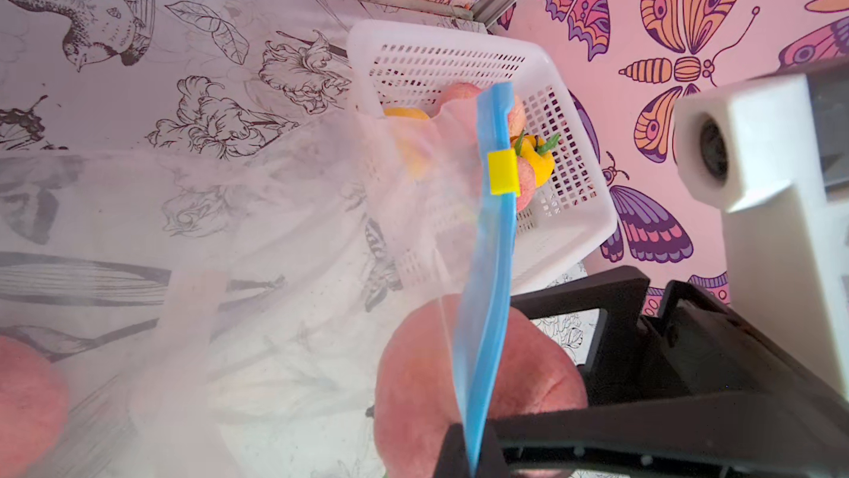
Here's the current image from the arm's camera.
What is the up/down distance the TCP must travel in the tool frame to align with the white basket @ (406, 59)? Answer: Up: 43 millimeters
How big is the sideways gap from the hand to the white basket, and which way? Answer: Left: 66 millimeters
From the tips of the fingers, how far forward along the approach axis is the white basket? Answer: Around 360 millimeters
